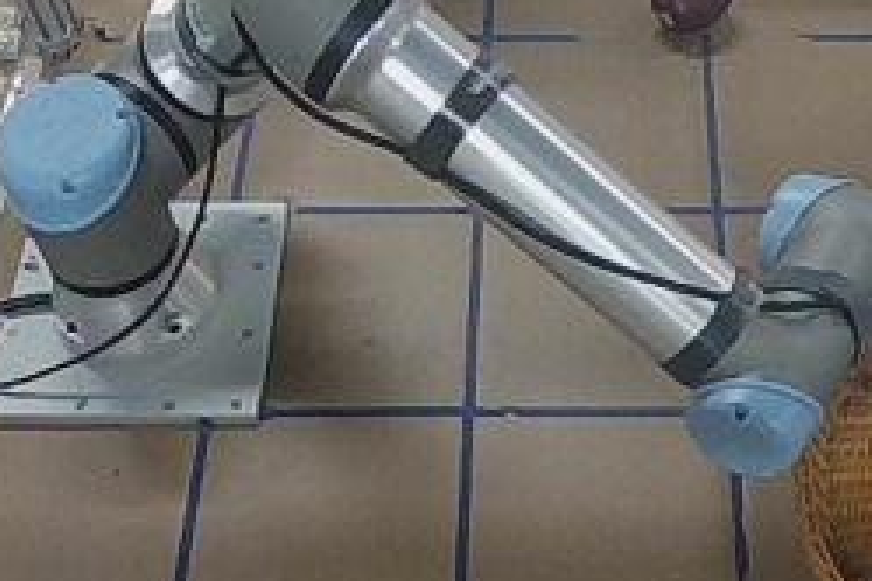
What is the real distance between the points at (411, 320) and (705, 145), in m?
0.366
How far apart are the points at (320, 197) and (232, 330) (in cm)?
18.3
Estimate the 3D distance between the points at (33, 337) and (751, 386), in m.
0.759
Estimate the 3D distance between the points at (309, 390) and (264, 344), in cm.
6.5
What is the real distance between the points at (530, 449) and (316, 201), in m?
0.367
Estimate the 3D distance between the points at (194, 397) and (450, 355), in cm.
23.6
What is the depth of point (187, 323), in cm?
118.5
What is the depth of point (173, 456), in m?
1.163
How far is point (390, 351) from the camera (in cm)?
122.0
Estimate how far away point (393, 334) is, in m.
1.226
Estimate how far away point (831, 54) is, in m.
1.408
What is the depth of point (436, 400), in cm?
118.9
